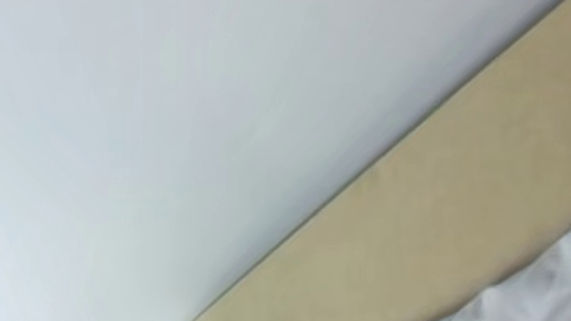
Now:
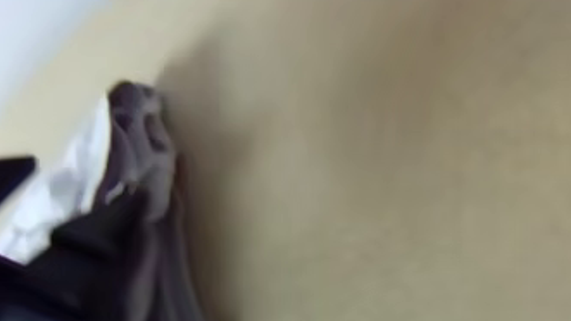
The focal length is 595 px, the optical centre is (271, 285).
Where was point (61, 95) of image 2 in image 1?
[304, 276]
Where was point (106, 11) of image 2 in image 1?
[335, 201]
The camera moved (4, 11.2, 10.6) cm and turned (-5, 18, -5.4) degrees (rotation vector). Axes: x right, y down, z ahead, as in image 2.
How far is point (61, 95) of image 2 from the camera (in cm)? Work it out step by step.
Same point in image 1: (304, 276)
Lens distortion: too large to triangulate
Depth ≈ 53.1 cm
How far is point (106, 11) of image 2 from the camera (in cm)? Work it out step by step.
Same point in image 1: (335, 201)
Lens distortion: too large to triangulate
Depth ≈ 49.7 cm
